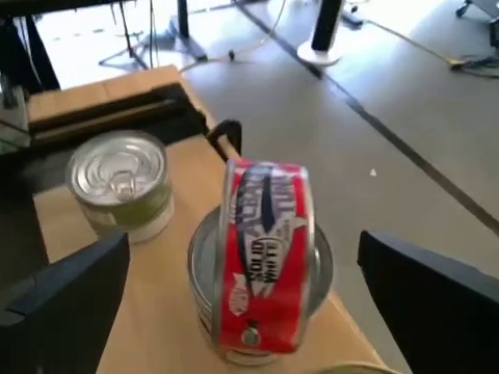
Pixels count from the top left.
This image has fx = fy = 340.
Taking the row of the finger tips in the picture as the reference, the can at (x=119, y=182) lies above it.
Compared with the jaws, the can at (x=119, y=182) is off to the left.
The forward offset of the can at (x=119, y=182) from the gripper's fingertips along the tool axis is 16.9 cm.
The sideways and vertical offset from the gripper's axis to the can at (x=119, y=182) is 9.0 cm left and 3.9 cm down.
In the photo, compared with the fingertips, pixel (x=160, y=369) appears lower.
